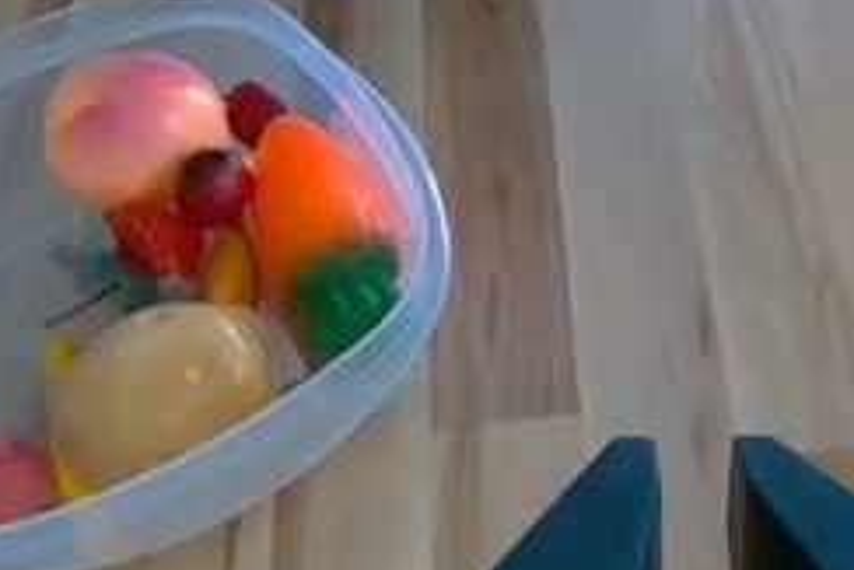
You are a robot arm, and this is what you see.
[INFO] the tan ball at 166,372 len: 2 inches
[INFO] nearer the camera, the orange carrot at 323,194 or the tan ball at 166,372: the tan ball
